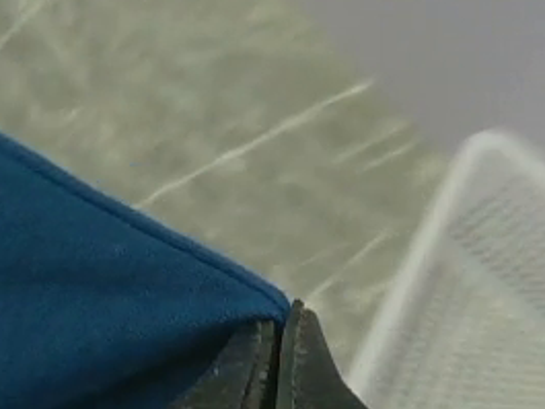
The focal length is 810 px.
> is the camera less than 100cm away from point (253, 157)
Yes.
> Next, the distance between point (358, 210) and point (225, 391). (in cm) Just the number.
52.9
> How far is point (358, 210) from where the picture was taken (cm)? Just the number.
62.5
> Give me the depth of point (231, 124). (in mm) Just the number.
602
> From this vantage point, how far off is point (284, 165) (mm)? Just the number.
610
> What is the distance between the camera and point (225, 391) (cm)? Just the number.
10.2
